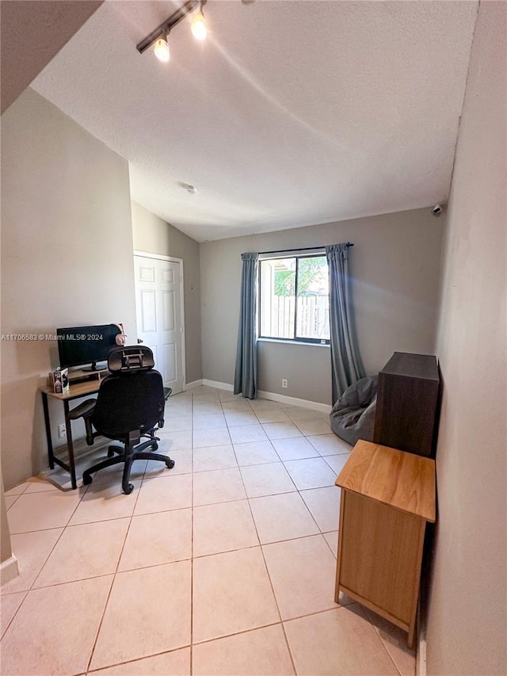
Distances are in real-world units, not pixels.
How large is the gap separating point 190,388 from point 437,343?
360 centimetres

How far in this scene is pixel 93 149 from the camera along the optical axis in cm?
249

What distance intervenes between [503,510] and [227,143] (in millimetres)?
2492

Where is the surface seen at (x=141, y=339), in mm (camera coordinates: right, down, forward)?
(-1547, 22, 3709)

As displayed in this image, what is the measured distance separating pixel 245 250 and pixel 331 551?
360cm

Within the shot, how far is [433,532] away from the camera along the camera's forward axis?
46.3 inches

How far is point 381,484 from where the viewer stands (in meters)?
1.19

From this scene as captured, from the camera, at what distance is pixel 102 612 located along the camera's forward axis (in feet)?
4.11

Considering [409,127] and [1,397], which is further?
[1,397]

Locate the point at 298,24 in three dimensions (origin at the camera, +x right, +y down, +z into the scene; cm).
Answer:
(20, -142, 122)

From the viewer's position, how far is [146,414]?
2117mm

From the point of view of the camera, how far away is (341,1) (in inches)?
43.6

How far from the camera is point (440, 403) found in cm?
135

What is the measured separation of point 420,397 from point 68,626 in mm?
1962

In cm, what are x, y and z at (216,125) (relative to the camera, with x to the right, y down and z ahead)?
(-26, -152, 192)

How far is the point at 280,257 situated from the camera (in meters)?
3.77

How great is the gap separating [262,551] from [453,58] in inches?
106

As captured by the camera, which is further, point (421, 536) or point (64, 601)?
point (64, 601)

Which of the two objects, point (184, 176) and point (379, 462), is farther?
point (184, 176)

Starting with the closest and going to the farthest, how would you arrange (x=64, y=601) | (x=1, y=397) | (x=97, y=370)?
(x=64, y=601), (x=1, y=397), (x=97, y=370)

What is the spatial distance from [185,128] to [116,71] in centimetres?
49

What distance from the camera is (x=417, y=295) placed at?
2.89 m

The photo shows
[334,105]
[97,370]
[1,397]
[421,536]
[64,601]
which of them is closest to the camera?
[421,536]
